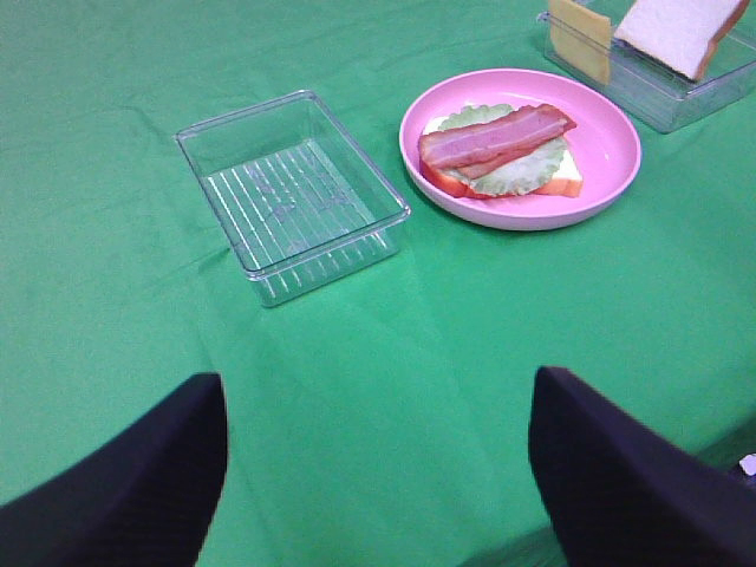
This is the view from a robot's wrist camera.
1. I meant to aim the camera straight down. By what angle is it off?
38 deg.
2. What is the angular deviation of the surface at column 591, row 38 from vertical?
11 deg.
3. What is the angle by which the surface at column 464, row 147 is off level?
12 deg.
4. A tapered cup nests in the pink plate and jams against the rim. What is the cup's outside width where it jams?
200 mm.
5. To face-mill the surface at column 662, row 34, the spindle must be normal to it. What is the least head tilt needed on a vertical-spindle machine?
63 deg.
